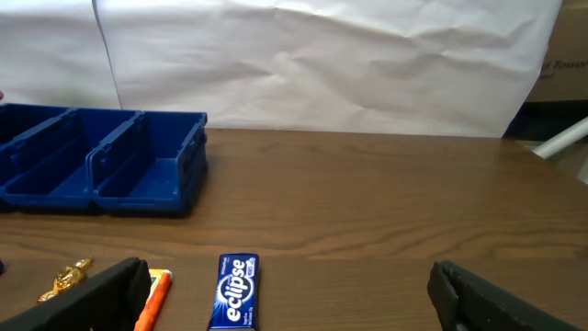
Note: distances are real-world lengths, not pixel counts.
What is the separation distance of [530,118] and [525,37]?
316 mm

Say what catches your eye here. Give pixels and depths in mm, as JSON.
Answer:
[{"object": "white backdrop", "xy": [321, 64], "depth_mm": 557}]

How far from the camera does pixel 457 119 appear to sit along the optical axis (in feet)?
2.116

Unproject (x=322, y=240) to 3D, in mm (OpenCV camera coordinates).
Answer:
(35, 85, 355)

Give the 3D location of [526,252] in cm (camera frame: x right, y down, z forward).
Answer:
(28.2, 10.1, 35.8)

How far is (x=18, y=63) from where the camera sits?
20.85 inches

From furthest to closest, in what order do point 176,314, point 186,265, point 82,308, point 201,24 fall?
point 201,24, point 186,265, point 176,314, point 82,308

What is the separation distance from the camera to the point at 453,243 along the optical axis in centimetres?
36.6

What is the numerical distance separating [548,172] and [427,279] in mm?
414

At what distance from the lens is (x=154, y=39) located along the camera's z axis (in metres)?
0.511

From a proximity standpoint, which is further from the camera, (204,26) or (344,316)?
(204,26)

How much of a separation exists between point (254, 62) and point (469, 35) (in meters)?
0.398

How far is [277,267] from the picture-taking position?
0.315 m

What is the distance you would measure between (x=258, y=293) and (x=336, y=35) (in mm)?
447

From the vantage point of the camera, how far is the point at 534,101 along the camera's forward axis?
2.468 feet

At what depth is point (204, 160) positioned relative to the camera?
0.455 meters

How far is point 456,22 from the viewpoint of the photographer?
0.538 meters

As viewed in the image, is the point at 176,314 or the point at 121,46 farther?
the point at 121,46
